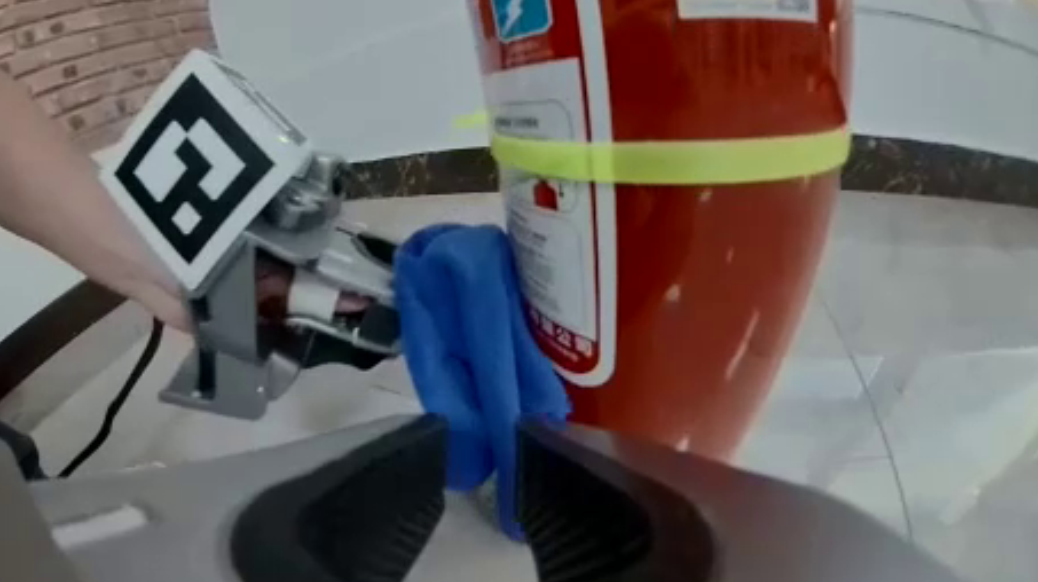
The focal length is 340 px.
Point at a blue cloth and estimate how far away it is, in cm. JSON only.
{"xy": [457, 358], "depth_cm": 12.0}
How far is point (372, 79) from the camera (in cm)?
67.5
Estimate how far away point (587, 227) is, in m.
0.089
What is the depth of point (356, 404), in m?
0.275
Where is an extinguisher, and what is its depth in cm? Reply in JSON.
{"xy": [686, 159], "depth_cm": 6.9}
